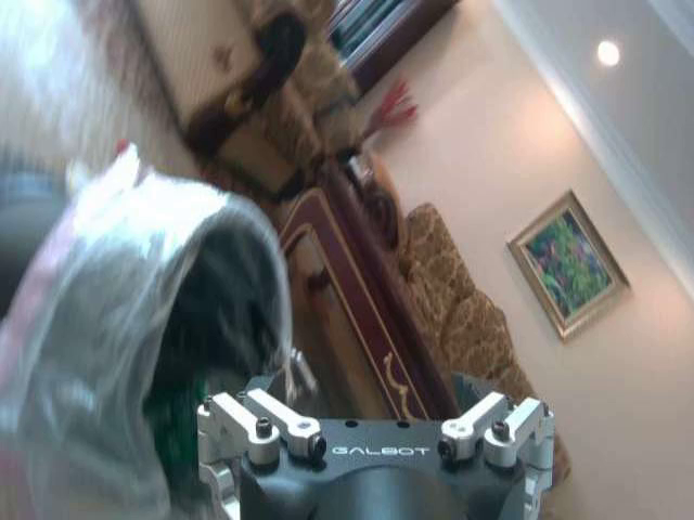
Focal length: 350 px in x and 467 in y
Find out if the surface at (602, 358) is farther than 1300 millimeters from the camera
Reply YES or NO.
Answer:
YES.
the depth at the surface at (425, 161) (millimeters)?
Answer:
I'd say 3241 millimeters.
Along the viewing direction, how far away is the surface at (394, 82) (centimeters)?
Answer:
Roughly 324.6 centimeters.
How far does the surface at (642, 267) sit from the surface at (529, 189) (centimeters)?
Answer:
That's roughly 87.0 centimeters.
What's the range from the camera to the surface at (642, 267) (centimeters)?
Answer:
That's 251.5 centimeters.
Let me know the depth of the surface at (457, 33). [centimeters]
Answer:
The surface at (457, 33) sits about 321.9 centimeters away.
